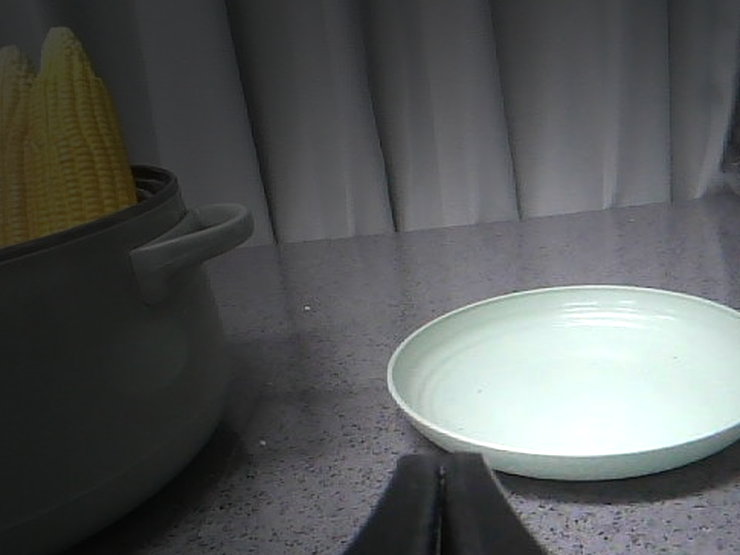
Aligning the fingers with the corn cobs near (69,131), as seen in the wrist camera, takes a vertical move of 0.024 meters up.
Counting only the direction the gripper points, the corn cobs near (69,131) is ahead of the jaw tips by 0.284 meters.
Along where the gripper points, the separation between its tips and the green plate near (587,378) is 0.274 meters.
